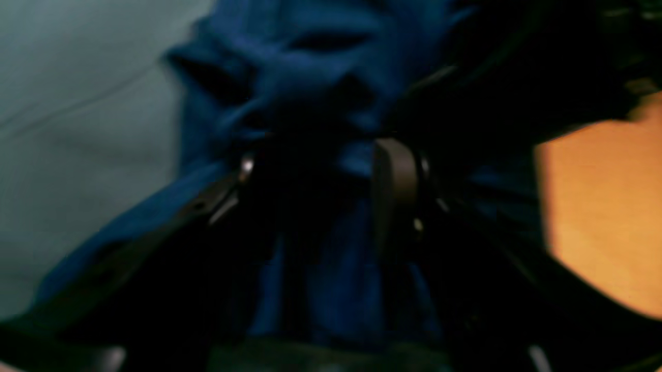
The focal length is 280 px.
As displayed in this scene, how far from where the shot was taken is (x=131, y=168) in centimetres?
15.3

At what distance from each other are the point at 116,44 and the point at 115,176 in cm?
8.5

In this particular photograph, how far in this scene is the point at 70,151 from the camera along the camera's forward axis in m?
0.151

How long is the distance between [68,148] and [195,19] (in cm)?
10.7

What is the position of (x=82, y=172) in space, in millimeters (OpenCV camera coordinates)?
(-137, -9, 149)

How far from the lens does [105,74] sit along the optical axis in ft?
0.537

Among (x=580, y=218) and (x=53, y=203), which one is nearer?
(x=53, y=203)

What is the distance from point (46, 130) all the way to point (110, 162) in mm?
39

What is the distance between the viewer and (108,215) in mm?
146

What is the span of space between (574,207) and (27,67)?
0.355 m

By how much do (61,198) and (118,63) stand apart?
8.4 cm

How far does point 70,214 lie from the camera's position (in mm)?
144

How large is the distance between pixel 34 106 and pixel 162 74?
0.225 feet

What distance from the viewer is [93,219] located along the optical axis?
145 millimetres

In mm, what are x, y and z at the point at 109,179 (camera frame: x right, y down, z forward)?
(-123, -5, 150)

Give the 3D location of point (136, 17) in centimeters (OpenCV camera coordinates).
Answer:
(-12.6, -10.9, 17.5)

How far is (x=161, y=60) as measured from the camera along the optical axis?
171 millimetres

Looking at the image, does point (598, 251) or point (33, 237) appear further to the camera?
point (598, 251)

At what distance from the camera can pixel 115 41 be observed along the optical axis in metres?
0.169

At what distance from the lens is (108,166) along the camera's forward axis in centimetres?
15.2

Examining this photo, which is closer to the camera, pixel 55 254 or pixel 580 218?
pixel 55 254
